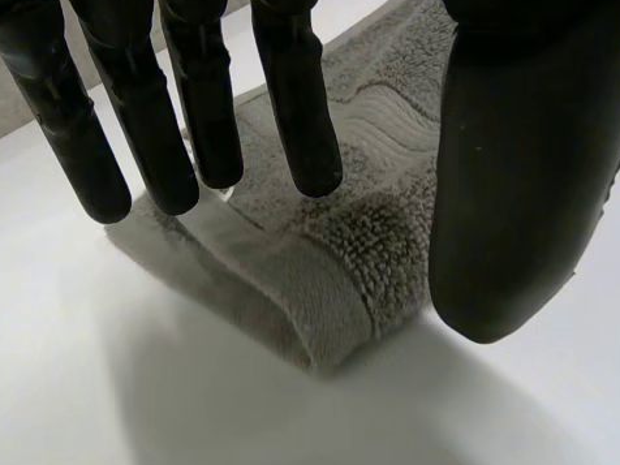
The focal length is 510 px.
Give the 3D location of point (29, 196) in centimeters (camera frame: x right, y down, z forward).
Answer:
(-22.8, -3.0, 40.5)

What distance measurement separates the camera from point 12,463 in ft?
0.71

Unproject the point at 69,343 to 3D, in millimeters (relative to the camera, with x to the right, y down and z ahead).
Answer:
(-128, 59, 262)

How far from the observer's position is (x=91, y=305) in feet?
0.92

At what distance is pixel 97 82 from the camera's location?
2.162ft

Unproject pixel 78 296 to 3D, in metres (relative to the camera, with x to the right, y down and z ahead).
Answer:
(-0.134, 0.037, 0.287)

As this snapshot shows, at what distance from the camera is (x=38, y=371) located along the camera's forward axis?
0.829 feet

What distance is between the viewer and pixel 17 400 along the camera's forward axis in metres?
0.24

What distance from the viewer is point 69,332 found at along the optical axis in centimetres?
26.8

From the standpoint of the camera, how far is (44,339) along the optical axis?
10.59 inches

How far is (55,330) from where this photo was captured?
272mm

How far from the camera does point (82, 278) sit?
0.982ft

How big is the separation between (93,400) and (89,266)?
9.9cm
